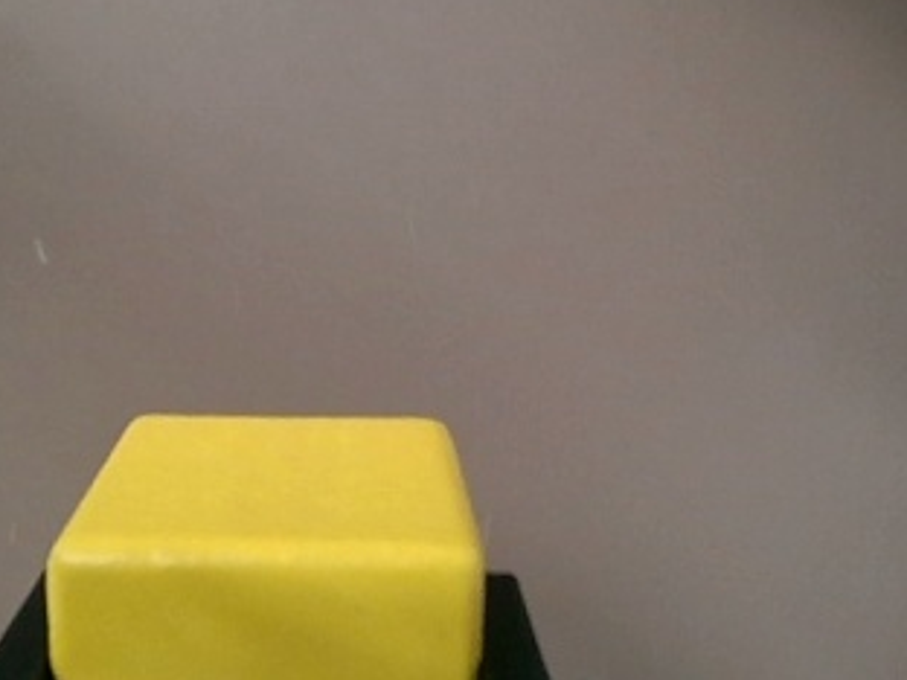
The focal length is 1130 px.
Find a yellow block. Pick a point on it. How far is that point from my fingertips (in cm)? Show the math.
Where the fingertips would meet: pixel (288, 634), depth ≈ 16.4 cm
Yellow block: pixel (260, 582), depth ≈ 12.6 cm
Forward = object depth − fingertip depth = 12.6 − 16.4 = -3.8 cm
Right of the fingertips ≈ -0.1 cm
Down from the fingertips ≈ -2.0 cm
Distance = √(forward² + right² + down²) = √((-3.8)² + (-0.1)² + (-2.0)²) = 4.3 cm
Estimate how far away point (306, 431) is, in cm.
17.0
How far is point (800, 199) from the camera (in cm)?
53.6
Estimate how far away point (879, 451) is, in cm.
53.5
